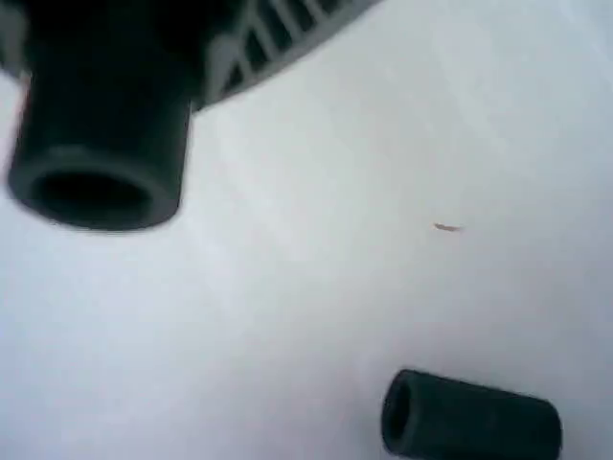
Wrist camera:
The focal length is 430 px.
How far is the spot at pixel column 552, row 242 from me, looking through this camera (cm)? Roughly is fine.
21 centimetres.
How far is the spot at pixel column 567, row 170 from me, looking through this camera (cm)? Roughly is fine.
20 centimetres.
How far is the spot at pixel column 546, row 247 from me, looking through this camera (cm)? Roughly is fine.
22 centimetres.
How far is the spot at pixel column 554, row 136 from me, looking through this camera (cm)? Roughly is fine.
20 centimetres.
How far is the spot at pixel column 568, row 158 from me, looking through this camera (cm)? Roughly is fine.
20 centimetres.
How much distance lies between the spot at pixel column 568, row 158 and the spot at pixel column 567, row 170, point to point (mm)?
5 millimetres.
